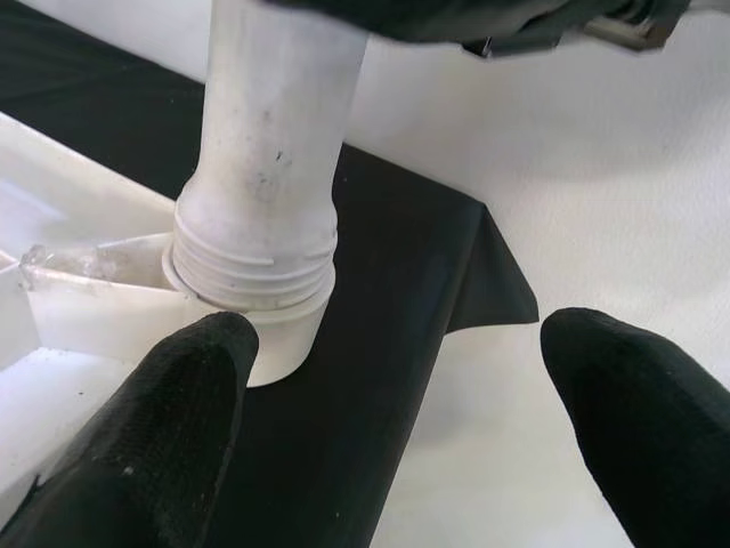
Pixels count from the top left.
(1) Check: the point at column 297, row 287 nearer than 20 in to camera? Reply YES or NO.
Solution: YES
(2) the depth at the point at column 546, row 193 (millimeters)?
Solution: approx. 349 mm
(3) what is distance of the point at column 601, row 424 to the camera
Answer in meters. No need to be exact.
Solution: approx. 0.08 m
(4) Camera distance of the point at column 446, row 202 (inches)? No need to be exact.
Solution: approx. 14 in
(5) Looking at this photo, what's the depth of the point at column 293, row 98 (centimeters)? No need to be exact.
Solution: approx. 14 cm
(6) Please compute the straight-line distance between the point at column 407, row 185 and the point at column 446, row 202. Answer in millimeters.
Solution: approx. 34 mm
